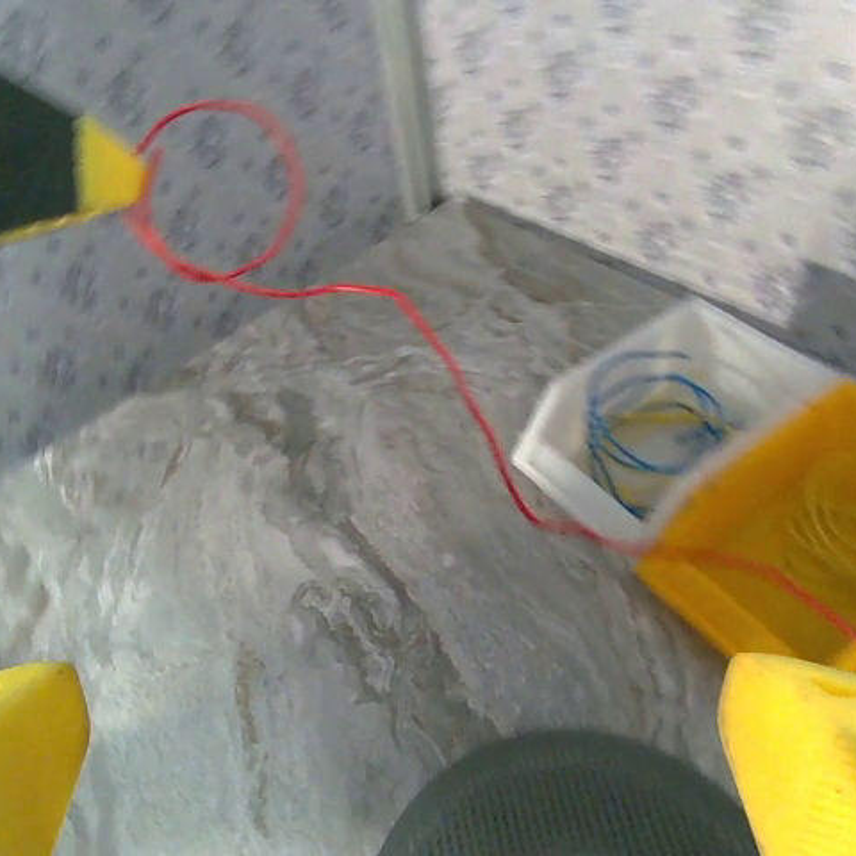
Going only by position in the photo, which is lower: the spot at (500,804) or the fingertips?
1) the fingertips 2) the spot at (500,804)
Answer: 2
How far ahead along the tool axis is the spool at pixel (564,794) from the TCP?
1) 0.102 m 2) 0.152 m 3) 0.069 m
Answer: 2
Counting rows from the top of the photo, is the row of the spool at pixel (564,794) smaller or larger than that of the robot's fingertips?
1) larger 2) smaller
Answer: 1
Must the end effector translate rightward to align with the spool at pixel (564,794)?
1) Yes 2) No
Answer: 1
